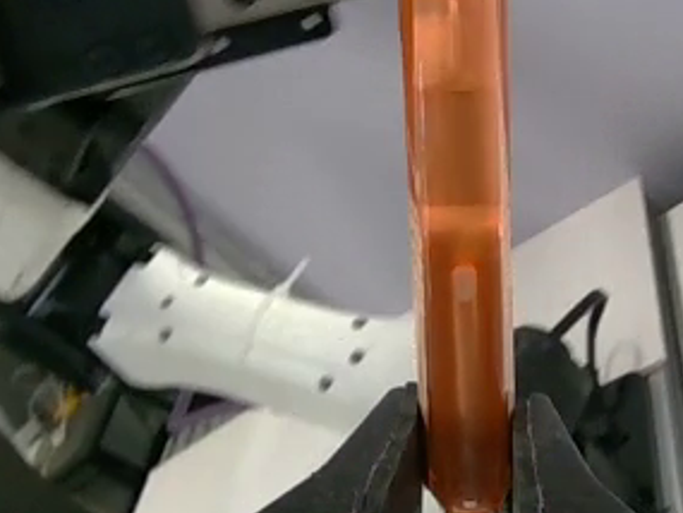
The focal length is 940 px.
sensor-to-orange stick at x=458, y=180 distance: 12 cm
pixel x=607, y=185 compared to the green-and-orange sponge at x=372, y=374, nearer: green-and-orange sponge not found
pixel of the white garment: no white garment in view
